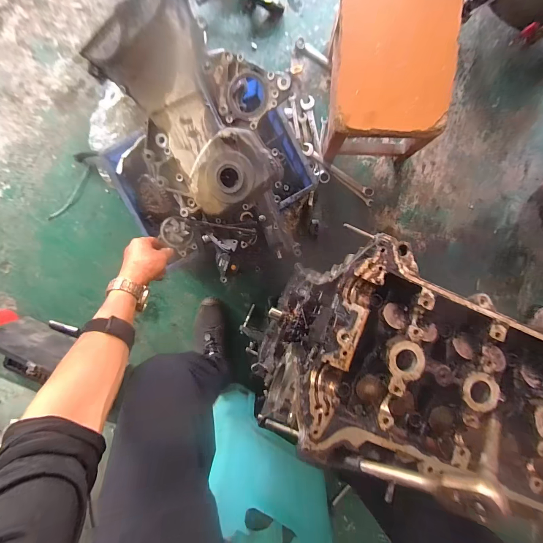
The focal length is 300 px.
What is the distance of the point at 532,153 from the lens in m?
0.788

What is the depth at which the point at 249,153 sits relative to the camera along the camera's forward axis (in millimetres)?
592

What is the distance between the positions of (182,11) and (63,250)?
25.42 inches

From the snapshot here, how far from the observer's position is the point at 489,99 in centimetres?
78.4

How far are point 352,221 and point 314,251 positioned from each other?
0.134 metres

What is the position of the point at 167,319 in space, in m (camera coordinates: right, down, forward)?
(-0.295, 0.136, 0.848)

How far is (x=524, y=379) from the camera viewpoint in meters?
0.338

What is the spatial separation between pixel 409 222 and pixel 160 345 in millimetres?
782

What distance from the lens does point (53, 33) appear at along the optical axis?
77.6 cm

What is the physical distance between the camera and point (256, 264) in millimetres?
839

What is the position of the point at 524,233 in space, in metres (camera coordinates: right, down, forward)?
(0.691, -0.103, 0.813)

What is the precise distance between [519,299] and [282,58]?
0.940m

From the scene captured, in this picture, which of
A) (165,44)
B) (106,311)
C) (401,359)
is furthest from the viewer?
(165,44)

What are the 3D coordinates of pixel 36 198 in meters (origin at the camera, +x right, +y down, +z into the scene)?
(-0.646, -0.201, 0.817)

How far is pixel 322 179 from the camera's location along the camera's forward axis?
0.795 m

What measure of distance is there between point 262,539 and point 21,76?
119.1 cm

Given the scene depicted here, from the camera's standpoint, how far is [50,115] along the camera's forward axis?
2.609 feet

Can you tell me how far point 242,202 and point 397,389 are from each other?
0.453 metres

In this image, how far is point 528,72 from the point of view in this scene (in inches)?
29.62

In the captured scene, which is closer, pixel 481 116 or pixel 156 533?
pixel 156 533

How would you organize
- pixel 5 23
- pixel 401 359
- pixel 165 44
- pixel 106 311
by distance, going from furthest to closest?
pixel 5 23 → pixel 165 44 → pixel 106 311 → pixel 401 359

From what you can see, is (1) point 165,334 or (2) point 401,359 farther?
(1) point 165,334

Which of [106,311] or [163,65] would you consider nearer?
[106,311]
